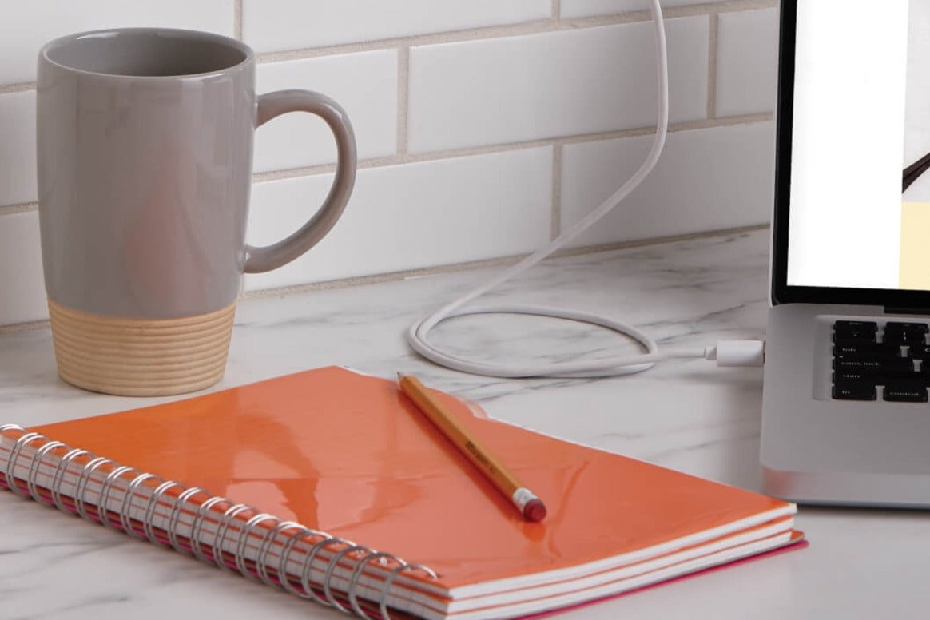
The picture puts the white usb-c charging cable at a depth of 109.6 centimeters.
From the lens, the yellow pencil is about 90.7 centimeters away.
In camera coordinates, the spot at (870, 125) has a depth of 103.2 centimeters.
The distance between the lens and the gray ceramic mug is 94.9 centimeters.
